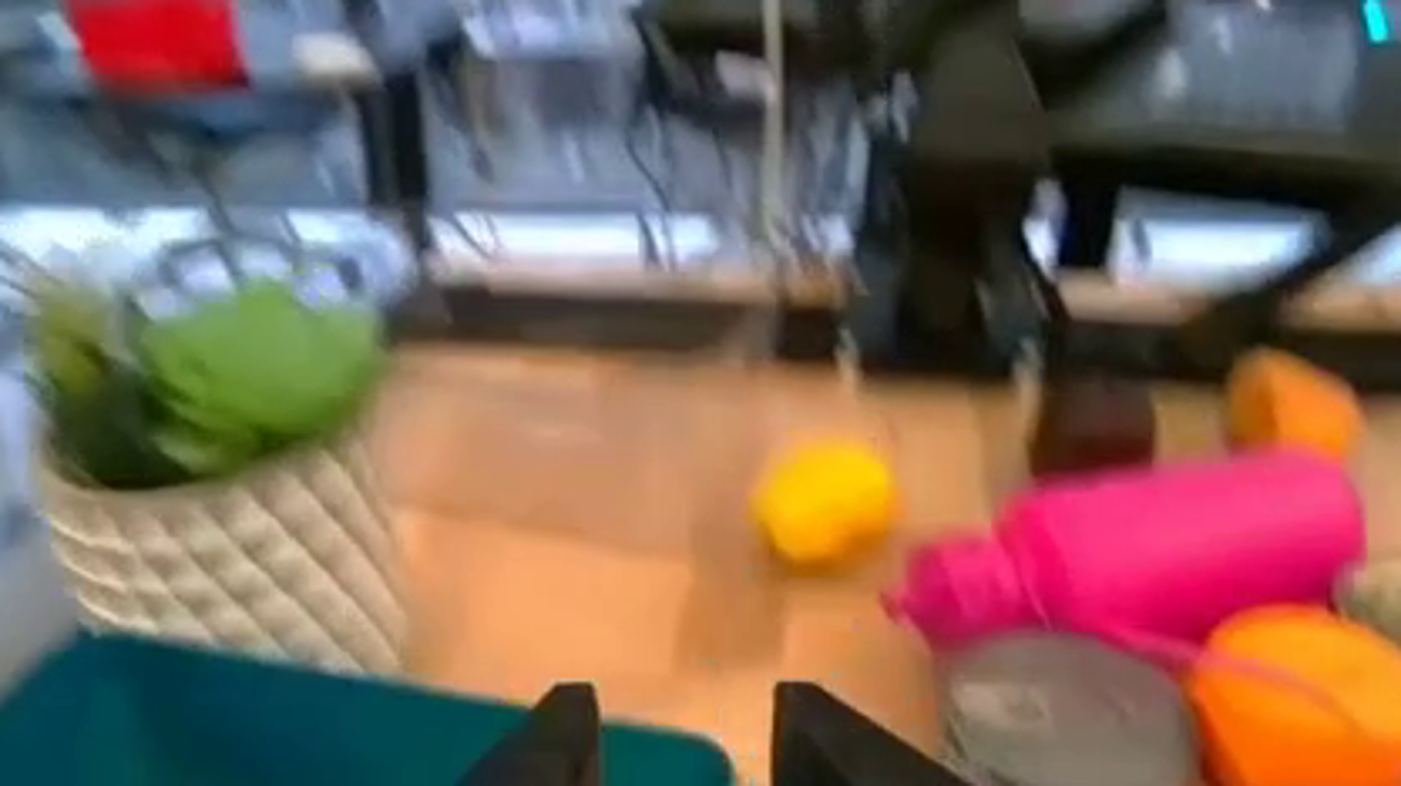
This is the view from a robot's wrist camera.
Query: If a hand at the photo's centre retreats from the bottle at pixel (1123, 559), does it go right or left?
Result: Left
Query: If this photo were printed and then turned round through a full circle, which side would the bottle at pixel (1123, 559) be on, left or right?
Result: Right
